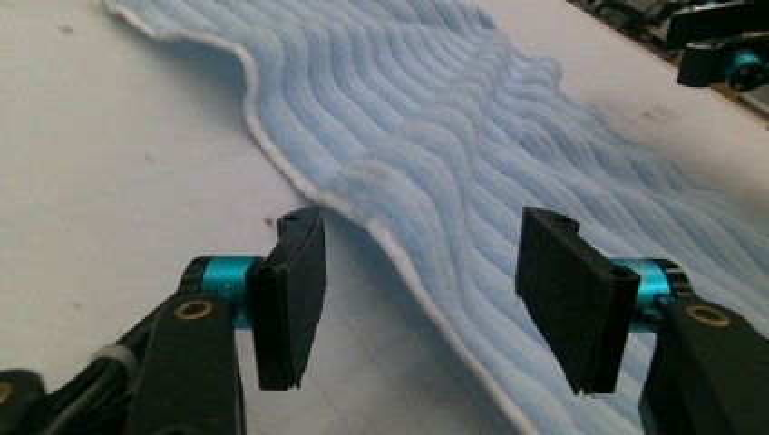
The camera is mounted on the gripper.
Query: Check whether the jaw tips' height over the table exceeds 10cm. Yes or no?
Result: No
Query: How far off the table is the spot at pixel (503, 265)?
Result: 0.0cm
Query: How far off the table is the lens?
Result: 12.7cm
